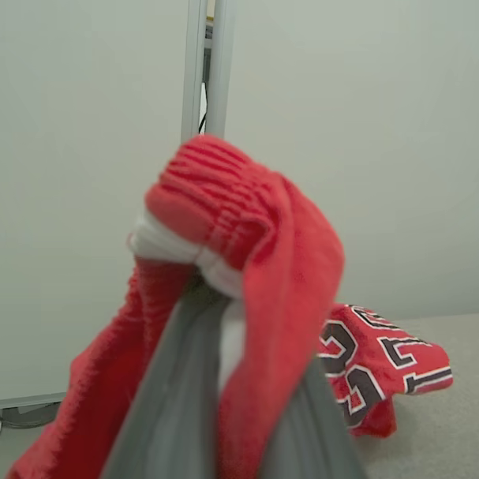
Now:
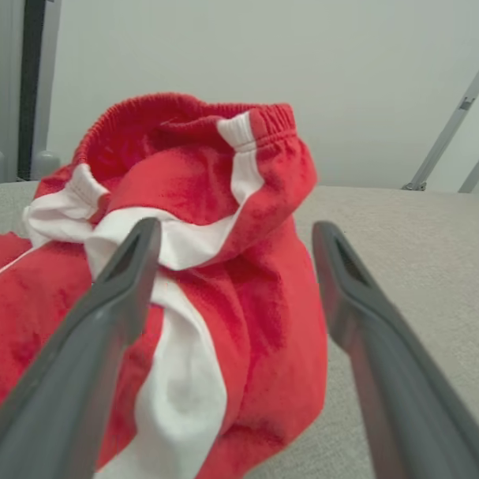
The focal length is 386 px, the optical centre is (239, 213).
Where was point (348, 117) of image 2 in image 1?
[465, 241]
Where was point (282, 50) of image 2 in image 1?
[390, 199]
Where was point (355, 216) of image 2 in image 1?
out of view
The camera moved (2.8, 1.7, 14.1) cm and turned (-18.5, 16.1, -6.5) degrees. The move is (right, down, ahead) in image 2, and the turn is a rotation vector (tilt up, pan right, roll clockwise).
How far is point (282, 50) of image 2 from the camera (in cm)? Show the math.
Same point in image 1: (390, 199)
Lens distortion: small
Corrected for the turn = (390, 199) rotated by (18.5, -16.1, 6.5) degrees = (287, 85)
Disparity in y = 85 - 50 = 35 px
Pixels from centre = 85 - 213 = -128 px
Depth = (focal length × move down - pixels from centre × move ahead) / disparity = (386 × 1.7 - (-128) × 14.1) / 35 = (656.2 - (-1804.8)) / 35 = 2461 / 35 = 70.3 cm
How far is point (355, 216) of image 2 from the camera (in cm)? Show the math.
Same point in image 1: out of view, so can't triangulate
Estimated depth ≈ 43.5 cm
